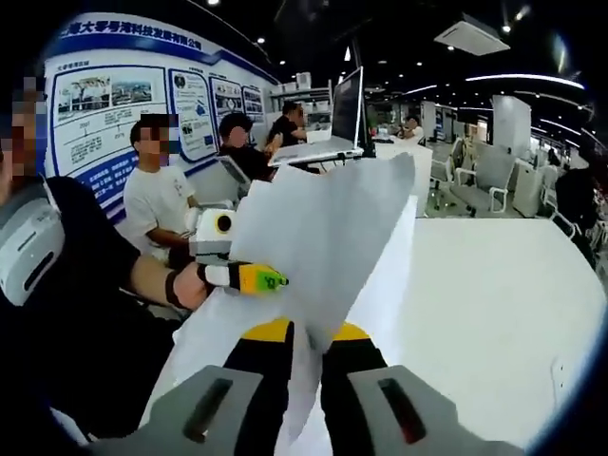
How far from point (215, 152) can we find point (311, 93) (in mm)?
3103

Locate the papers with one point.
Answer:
(318, 247)

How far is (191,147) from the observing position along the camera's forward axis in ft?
5.653

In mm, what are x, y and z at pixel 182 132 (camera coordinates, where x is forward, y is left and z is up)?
(1556, 1216, 984)

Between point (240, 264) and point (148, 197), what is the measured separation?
878mm

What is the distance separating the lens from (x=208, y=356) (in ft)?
0.651

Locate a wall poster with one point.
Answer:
[133,95]

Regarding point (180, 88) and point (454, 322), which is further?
point (180, 88)

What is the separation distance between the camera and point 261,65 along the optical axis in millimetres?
3185

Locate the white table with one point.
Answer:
(494, 285)

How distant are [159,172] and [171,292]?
2.833ft

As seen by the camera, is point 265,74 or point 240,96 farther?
point 265,74

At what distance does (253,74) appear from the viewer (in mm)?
2987

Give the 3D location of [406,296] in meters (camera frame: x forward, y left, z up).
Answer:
(0.256, -0.149, -0.097)

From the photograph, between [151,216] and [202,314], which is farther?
[151,216]

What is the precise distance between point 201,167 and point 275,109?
11.098 feet

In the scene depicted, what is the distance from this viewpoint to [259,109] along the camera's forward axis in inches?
137.02

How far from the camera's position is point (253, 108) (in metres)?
3.167

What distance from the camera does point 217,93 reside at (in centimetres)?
200.9

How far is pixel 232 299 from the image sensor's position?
23.5 cm
